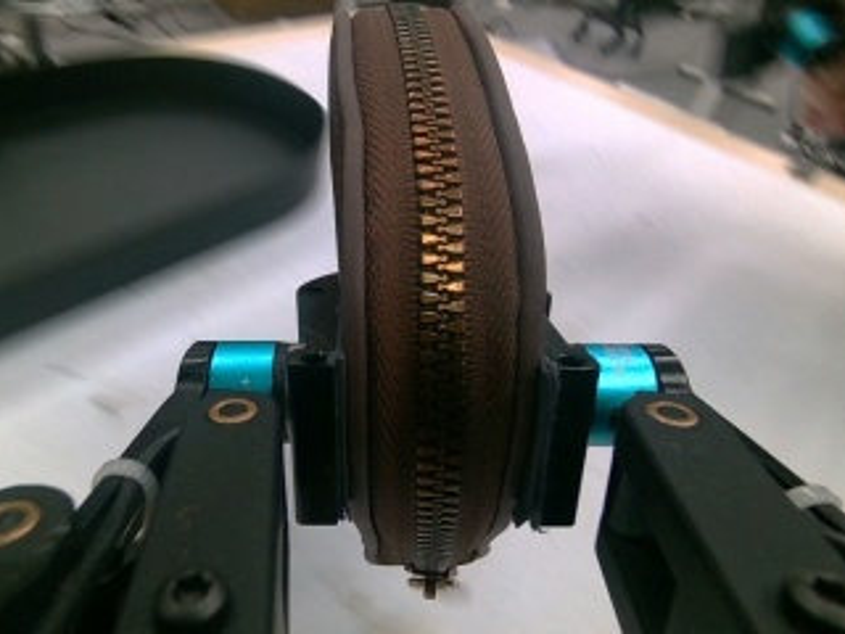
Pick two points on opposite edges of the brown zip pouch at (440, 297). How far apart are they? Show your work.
Physical size ~ 2.9 cm
Endpoints: (341, 303), (544, 292)
Size in the image = sqrt((544 - 341)**2 + (303 - 292)**2) = 203 px
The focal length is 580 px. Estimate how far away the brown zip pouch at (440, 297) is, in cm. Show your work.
Depth = focal length * physical size / size in the image = 580 * 2.9 / 203 = 8.3 cm
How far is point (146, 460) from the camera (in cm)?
7.4
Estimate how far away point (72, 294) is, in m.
0.210
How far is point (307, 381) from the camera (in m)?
0.083
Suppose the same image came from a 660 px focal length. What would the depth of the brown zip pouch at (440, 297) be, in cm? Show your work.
Depth = focal length * physical size / size in the image = 660 * 2.9 / 203 = 9.4 cm
